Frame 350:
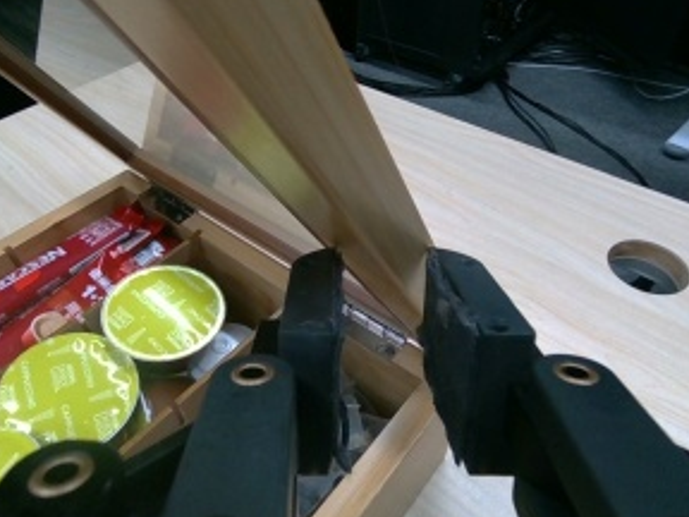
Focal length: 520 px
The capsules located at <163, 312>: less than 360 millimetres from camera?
yes
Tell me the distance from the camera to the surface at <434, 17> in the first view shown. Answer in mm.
1591 millimetres
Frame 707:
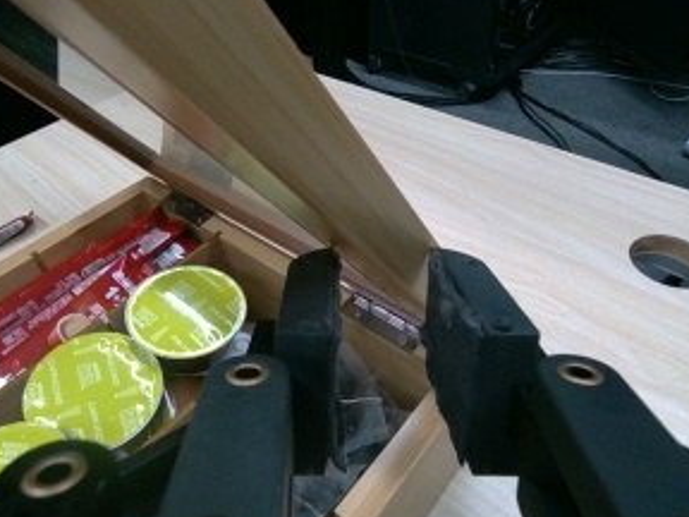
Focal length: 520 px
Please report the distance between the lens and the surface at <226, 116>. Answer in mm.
64 millimetres
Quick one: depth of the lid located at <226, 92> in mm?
63 millimetres
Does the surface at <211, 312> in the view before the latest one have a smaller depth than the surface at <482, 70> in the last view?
yes
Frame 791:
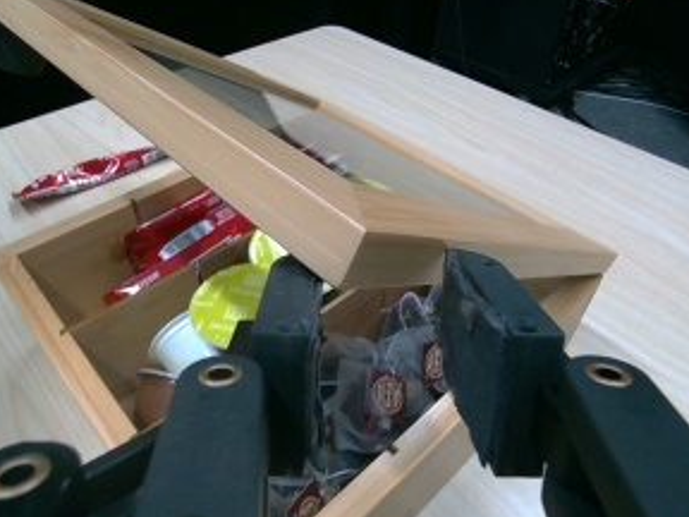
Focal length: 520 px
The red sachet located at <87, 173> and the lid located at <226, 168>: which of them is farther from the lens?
the red sachet
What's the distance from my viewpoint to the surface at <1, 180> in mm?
444 millimetres
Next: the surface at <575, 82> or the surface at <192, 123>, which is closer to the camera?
the surface at <192, 123>
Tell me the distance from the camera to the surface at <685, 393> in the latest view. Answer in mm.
304 millimetres
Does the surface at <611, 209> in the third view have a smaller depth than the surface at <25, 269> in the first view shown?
no
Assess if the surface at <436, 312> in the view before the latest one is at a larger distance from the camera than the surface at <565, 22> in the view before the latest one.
no
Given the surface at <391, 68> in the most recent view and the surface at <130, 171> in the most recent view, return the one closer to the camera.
the surface at <130, 171> in the most recent view
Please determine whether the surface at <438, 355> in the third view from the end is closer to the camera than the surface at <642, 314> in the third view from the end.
yes
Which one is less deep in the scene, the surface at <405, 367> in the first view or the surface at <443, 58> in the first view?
the surface at <405, 367> in the first view
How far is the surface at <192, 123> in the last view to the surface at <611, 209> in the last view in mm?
402 millimetres
